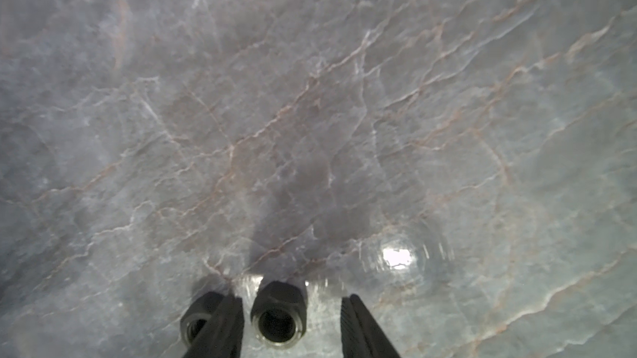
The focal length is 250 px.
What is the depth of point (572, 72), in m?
0.081
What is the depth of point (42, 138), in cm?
10.4
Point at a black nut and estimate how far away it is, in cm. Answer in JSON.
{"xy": [278, 313], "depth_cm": 10.4}
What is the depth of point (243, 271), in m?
0.106
